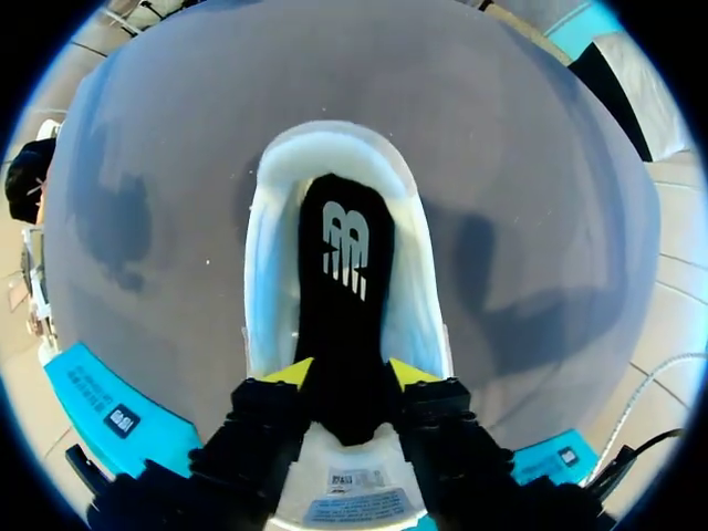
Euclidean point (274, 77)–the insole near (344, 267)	7.3 inches
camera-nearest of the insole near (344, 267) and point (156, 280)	the insole near (344, 267)
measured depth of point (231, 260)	7.1 inches
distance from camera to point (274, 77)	5.9 inches
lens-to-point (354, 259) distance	5.4 inches
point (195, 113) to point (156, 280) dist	7.0 inches
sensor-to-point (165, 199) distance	6.7 inches
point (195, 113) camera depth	6.0 inches
